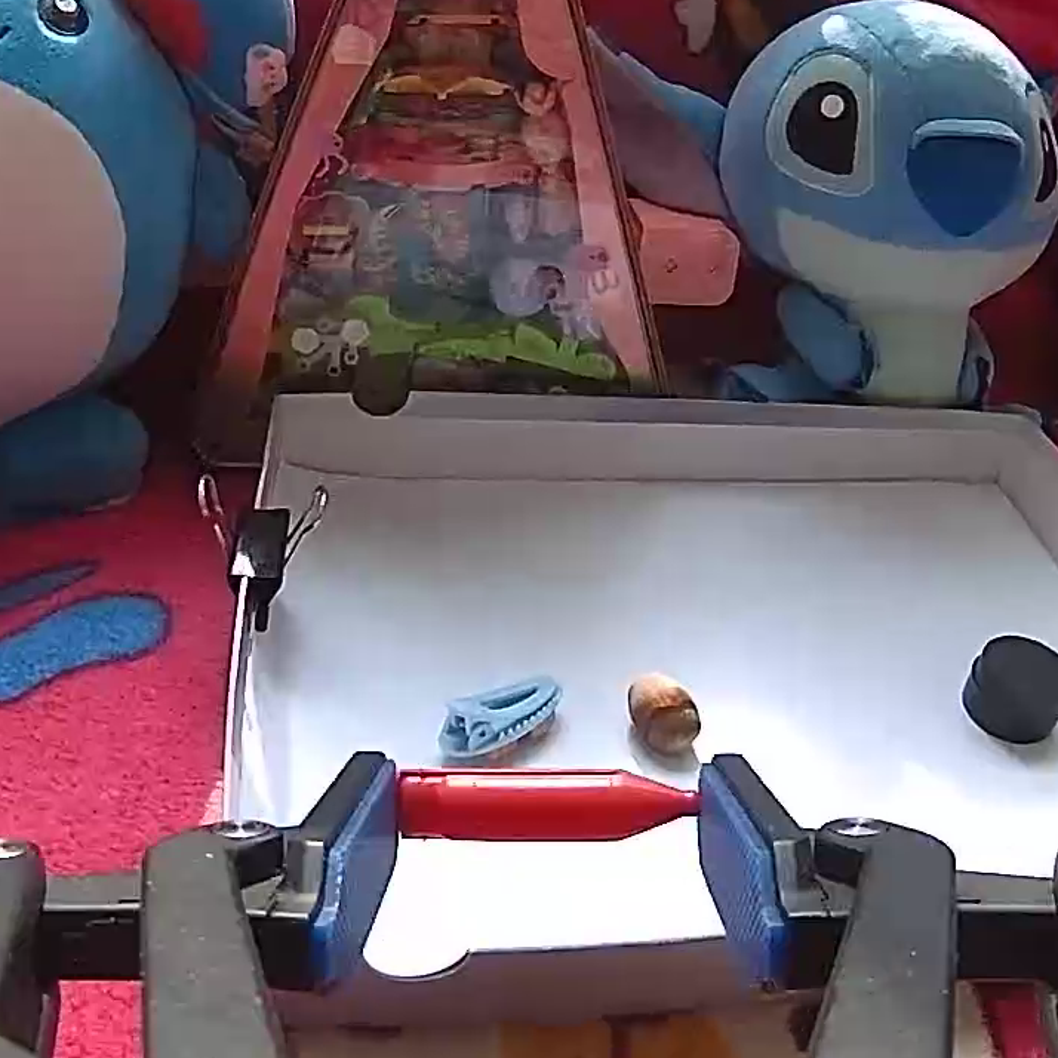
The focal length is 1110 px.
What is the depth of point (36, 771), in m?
0.262
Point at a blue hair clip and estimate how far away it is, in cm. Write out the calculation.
Pixel: (482, 725)
Opposite edges: (439, 738), (559, 700)
Size in pixels = sqrt((559 - 439)^2 + (738 - 700)^2) = 126 px
Actual size ≈ 3.5 cm
Distance from the camera = focal length * actual size / size in pixels = 1110 * 3.5 / 126 = 30.8 cm
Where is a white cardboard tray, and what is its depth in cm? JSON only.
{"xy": [820, 571], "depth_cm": 37.7}
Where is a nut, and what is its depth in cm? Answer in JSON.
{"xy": [663, 712], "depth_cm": 29.3}
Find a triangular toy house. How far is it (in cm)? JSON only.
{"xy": [449, 217], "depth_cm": 37.6}
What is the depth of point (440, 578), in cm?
35.0
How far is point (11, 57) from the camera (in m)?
0.287
